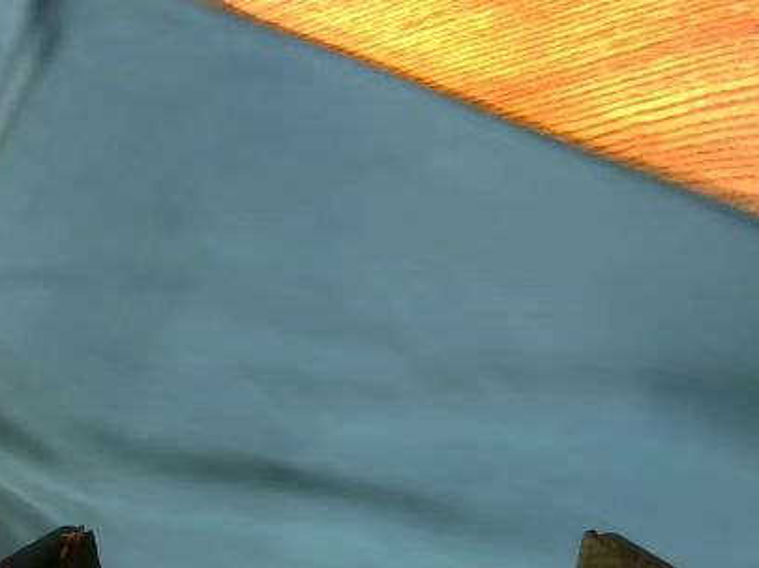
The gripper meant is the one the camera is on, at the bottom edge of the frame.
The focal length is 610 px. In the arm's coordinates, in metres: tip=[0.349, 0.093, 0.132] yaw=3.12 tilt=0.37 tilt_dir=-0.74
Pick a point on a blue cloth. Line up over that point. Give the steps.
Blue cloth: at (308, 334)
Going straight down, the gripper lands at: (445, 361)
Offset right in the picture ≈ -0.054 m
Offset up in the picture ≈ 0.006 m
Picture right, in the arm's axes = (cos(yaw), sin(yaw)) = (cos(3.12), sin(3.12)) = (-1.000, 0.022)
Picture up, in the arm's axes = (-sin(yaw), cos(yaw)) = (-0.022, -1.000)
Move = offset right · picture right + offset up · picture up = -0.054 · (-1.000, 0.022) + 0.006 · (-0.022, -1.000) = (0.054, -0.007) m
New position = tip + move = (0.349, 0.093) + (0.054, -0.007) = (0.403, 0.086) m
Length of the move = √(0.054² + (-0.007)²) = 0.054 m
Lined up before moving (within 0.02 m)? 0.054 ≥ 0.02, so no
